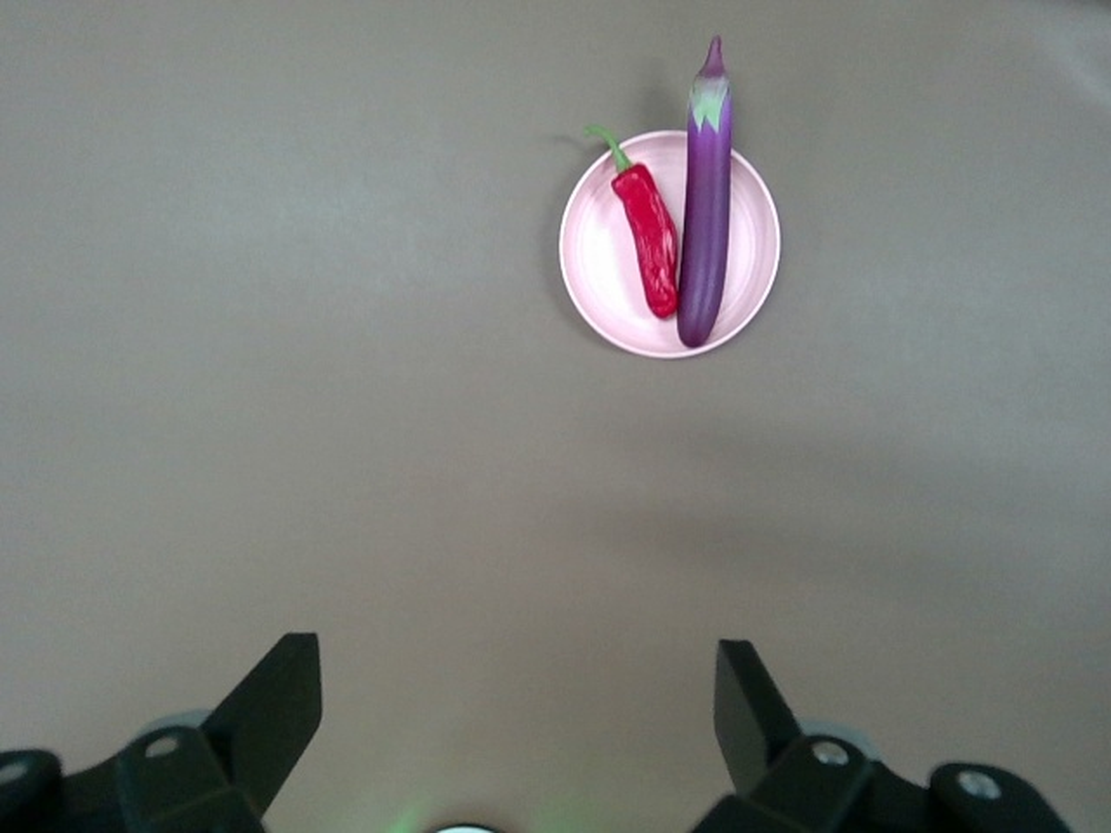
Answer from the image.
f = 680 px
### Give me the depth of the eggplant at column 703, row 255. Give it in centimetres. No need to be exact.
The eggplant at column 703, row 255 sits about 58 cm away.

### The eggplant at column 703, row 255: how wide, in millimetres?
Around 36 mm, I'd say.

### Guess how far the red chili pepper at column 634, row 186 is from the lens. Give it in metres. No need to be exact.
It's roughly 0.58 m from the lens.

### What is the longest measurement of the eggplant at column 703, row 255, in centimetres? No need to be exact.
25 cm, roughly.

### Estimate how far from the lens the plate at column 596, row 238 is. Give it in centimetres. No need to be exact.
It's about 62 cm away.

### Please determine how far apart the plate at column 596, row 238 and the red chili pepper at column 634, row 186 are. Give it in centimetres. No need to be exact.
roughly 6 cm

